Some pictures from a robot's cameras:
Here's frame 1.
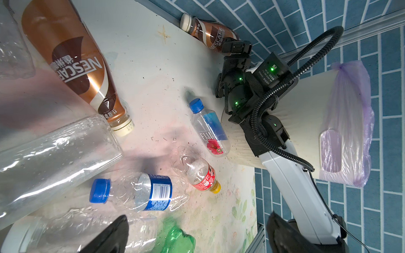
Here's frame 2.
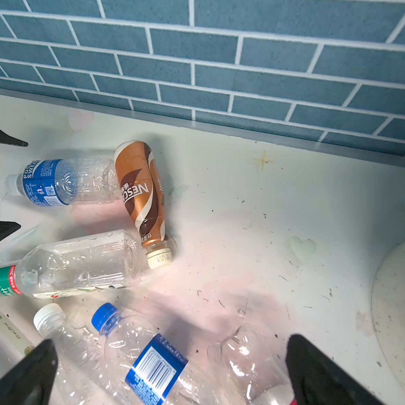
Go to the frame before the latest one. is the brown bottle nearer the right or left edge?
left
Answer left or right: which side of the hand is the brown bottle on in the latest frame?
left
